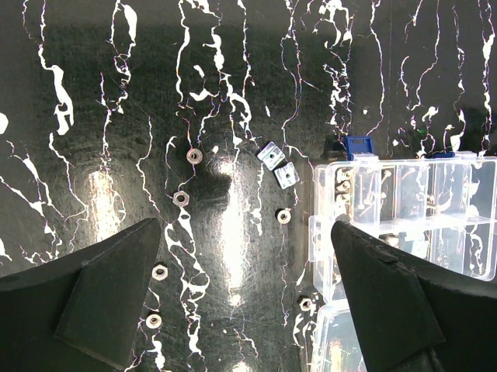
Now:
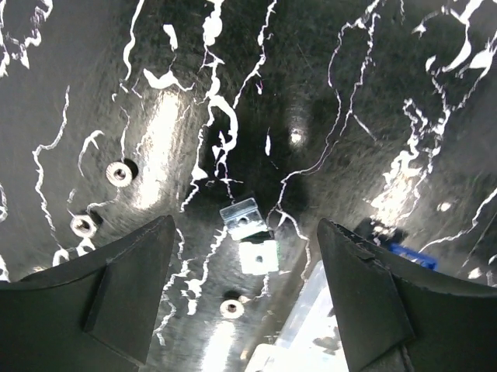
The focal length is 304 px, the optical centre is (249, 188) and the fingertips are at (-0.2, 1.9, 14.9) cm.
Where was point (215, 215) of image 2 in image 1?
[254, 161]
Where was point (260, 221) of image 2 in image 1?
[280, 152]
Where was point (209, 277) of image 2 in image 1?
[263, 204]
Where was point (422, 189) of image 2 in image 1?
[351, 106]
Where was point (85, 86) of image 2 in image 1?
[158, 113]
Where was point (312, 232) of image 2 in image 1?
[308, 151]
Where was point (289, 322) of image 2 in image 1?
[316, 213]
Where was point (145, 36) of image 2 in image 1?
[185, 75]
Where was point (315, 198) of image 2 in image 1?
[302, 131]
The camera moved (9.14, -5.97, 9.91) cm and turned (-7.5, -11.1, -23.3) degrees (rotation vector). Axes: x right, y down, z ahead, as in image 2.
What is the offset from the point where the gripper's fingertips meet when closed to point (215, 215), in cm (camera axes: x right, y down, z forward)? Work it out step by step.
In image 1: (254, 161)
Lens distortion: small
Corrected for the turn = (254, 161) rotated by (7.5, 11.1, 23.3) degrees = (332, 137)
Disparity in x = 332 - 215 = 117 px
Pixels from centre = 332 - 249 = 83 px
Depth = (focal length × move right - pixels from centre × move ahead) / disparity = (304 × 9.14 - 83 × 9.91) / 117 = (2778.56 - 822.53) / 117 = 1956.03 / 117 = 16.7 cm
Right of the camera = (x - centre x) × depth / focal length = (215 - 249) × 16.7 / 304 = -1.9 cm
Down from the camera = (y - centre y) × depth / focal length = (215 - 188) × 16.7 / 304 = 1.5 cm
Offset = (right, down, depth) - fingertips = (-1.9, 1.5, 16.7) - (-0.2, 1.9, 14.9) = (-1.7, -0.4, 1.8) cm
Would the fingertips close on that exact spot? no
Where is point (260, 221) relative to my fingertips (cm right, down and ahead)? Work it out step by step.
In image 1: (280, 152)
Lens distortion: small
Corrected for the turn = (280, 152) rotated by (7.5, 11.1, 23.3) degrees = (362, 138)
Disparity in x = 362 - 260 = 102 px
Pixels from centre = 362 - 249 = 113 px
Depth = (focal length × move right - pixels from centre × move ahead) / disparity = (304 × 9.14 - 113 × 9.91) / 102 = (2778.56 - 1119.83) / 102 = 1658.73 / 102 = 16.3 cm
Right of the camera = (x - centre x) × depth / focal length = (260 - 249) × 16.3 / 304 = 0.6 cm
Down from the camera = (y - centre y) × depth / focal length = (221 - 188) × 16.3 / 304 = 1.8 cm
Offset = (right, down, depth) - fingertips = (0.6, 1.8, 16.3) - (-0.2, 1.9, 14.9) = (0.8, -0.1, 1.4) cm
Would the fingertips close on that exact spot? maybe
